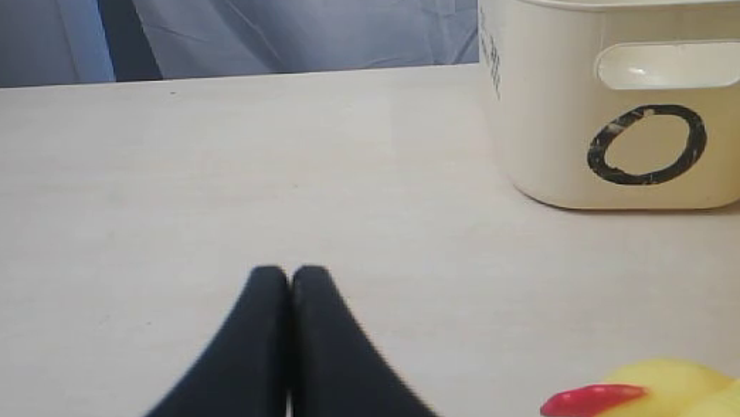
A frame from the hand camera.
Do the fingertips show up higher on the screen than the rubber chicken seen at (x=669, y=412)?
Yes.
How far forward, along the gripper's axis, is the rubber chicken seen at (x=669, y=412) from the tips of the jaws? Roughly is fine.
Approximately 0.11 m.
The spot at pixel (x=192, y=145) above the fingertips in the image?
Yes.
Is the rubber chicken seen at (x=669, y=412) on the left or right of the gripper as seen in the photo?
Right, I think.
